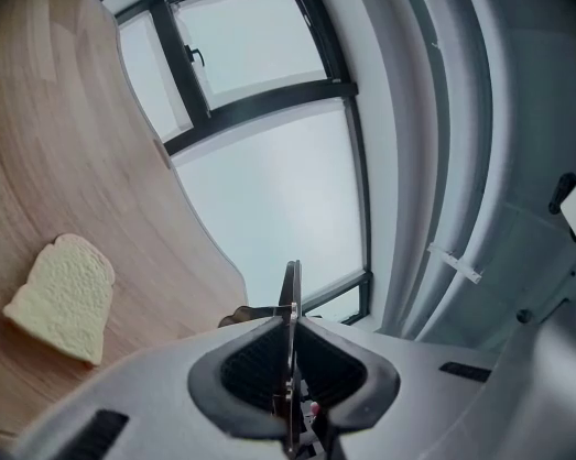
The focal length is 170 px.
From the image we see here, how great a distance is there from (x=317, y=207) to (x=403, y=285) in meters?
1.342

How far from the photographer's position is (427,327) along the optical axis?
127.8cm

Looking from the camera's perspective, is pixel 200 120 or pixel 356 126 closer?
pixel 200 120

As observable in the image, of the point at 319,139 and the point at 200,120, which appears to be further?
the point at 319,139

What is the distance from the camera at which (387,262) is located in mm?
1310

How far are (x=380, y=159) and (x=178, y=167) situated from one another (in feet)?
3.968

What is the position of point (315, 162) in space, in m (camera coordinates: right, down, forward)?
(0.179, -0.444, 1.039)

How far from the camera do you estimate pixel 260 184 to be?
3.281 feet

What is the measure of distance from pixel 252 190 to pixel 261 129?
1.203 feet

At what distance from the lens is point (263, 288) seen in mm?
1399

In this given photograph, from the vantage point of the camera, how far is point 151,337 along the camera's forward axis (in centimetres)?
18.0

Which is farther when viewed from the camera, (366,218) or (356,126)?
(366,218)

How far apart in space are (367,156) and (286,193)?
24.55 inches

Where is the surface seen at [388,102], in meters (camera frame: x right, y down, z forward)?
(0.516, -0.665, 0.667)

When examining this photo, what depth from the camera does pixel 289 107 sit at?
30.00 inches

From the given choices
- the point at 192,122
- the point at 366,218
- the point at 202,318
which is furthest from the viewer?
the point at 366,218

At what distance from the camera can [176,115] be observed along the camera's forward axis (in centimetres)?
66.1

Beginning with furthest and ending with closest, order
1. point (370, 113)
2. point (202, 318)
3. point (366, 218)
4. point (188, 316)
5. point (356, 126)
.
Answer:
point (366, 218), point (356, 126), point (370, 113), point (202, 318), point (188, 316)

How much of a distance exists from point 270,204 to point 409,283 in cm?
160.1

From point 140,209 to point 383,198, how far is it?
1274 millimetres

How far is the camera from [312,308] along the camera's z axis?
1596mm

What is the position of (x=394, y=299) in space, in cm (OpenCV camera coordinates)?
(124.0, 80.2, 163.7)

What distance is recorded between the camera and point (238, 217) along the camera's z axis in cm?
105.0
